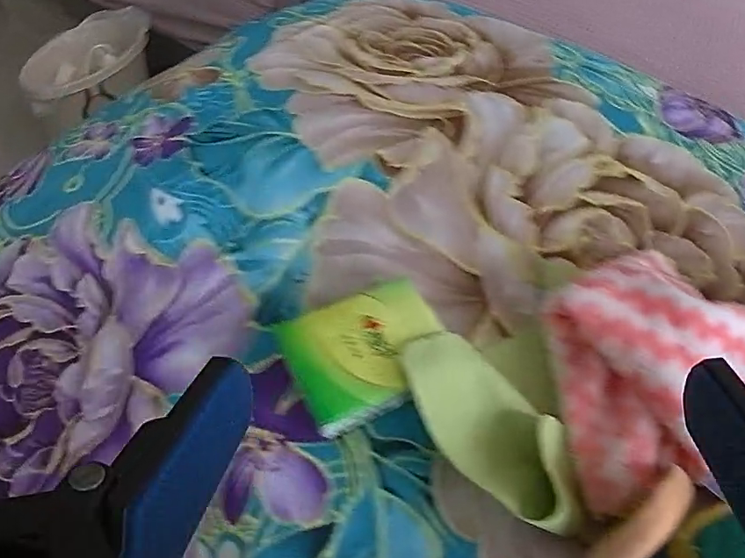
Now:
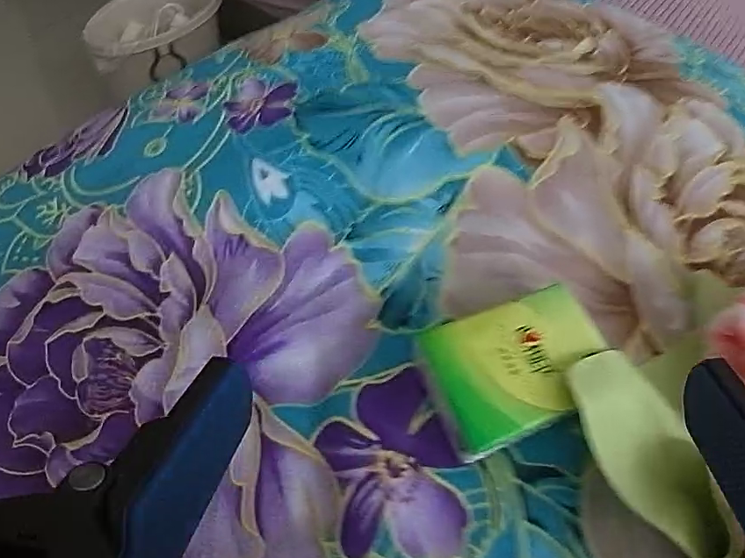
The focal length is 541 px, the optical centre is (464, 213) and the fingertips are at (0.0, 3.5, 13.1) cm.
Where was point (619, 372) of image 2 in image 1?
[454, 352]
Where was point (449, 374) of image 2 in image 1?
[300, 359]
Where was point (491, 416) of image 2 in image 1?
[337, 394]
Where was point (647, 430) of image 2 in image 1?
[482, 403]
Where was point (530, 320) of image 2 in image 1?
[372, 309]
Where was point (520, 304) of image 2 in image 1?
[366, 296]
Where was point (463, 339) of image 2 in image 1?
[313, 328]
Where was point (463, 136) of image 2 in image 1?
[332, 153]
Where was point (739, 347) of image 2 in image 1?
[570, 324]
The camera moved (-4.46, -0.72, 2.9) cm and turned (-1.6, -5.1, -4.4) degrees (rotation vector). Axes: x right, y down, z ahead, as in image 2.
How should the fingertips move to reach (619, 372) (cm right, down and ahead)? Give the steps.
Same point in image 1: (454, 352)
Lens distortion: too large to triangulate
Depth: about 18.0 cm
Right of the camera: about 5.5 cm
Down from the camera: about 5.6 cm
From the fingertips = (right, down, depth) - fingertips = (5.5, 5.6, 18.0) - (0.0, 3.5, 13.1) = (5.5, 2.1, 4.9) cm
Between the fingers? no
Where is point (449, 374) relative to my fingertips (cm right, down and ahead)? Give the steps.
Same point in image 1: (300, 359)
Lens distortion: too large to triangulate
Depth: about 17.6 cm
Right of the camera: about -0.5 cm
Down from the camera: about 5.4 cm
From the fingertips = (right, down, depth) - fingertips = (-0.5, 5.4, 17.6) - (0.0, 3.5, 13.1) = (-0.5, 1.9, 4.5) cm
Between the fingers? no
